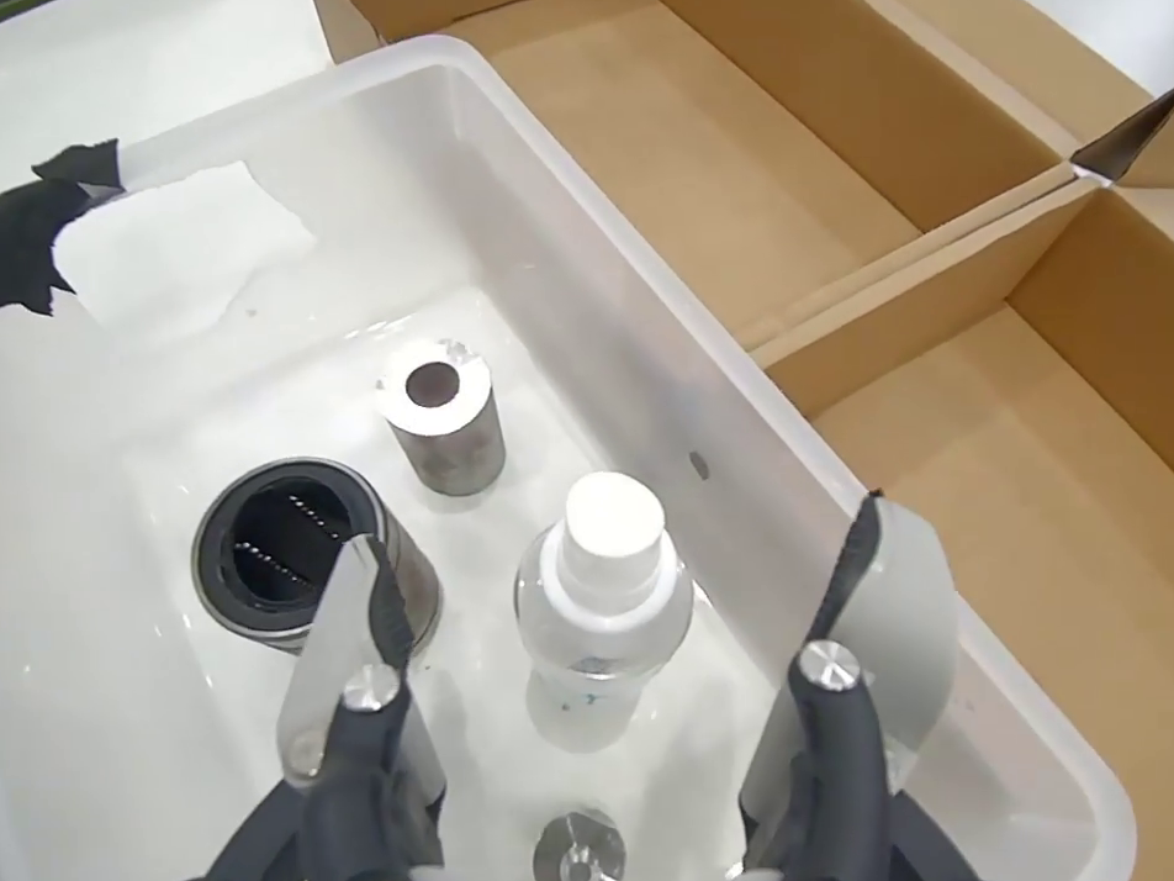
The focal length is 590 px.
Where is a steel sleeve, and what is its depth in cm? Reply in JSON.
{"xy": [444, 426], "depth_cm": 19.1}
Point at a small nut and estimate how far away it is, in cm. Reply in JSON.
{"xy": [580, 860], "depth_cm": 19.2}
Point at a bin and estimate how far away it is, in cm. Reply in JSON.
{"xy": [714, 446], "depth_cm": 17.2}
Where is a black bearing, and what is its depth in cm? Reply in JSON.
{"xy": [275, 560], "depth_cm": 17.9}
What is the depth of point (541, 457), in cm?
24.4
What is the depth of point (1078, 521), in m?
0.24
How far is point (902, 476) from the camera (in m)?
0.24
